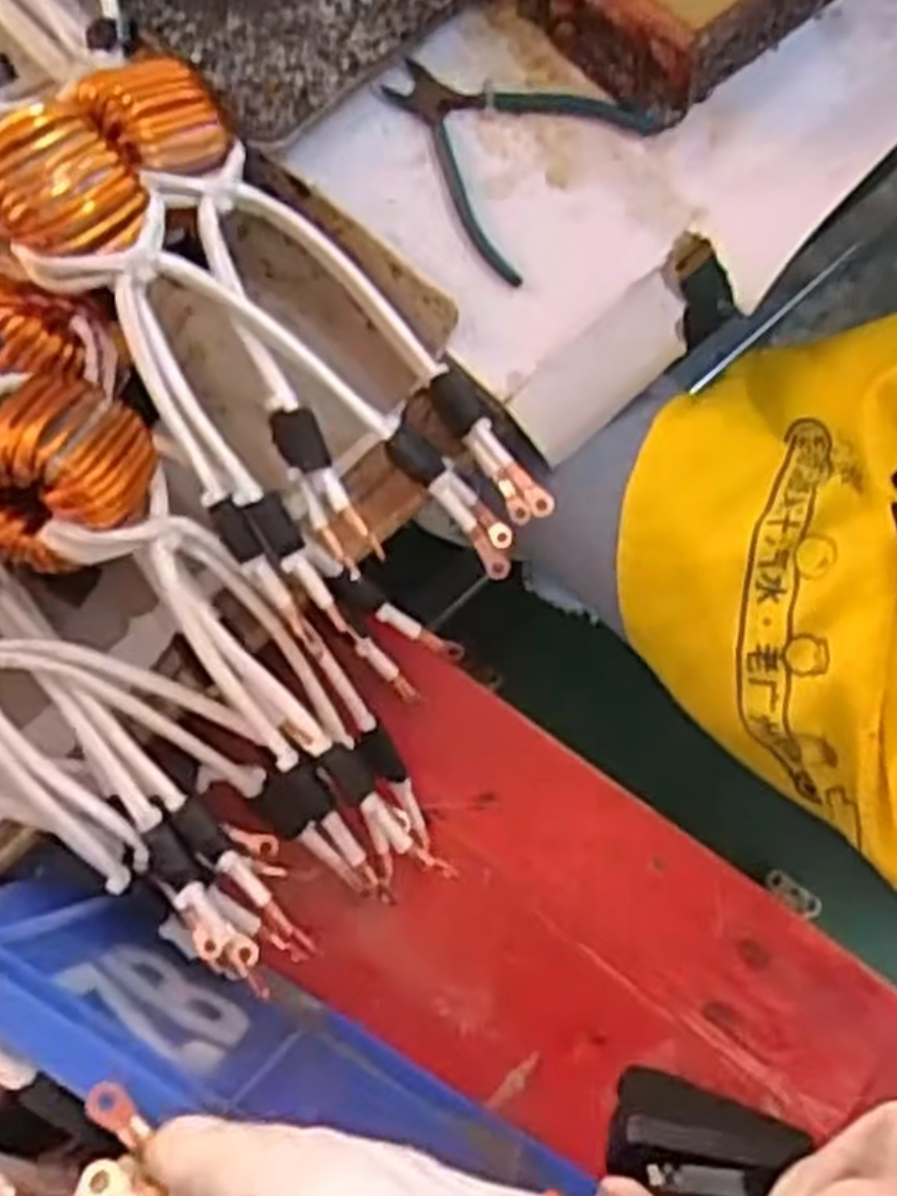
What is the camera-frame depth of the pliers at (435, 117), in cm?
60.6
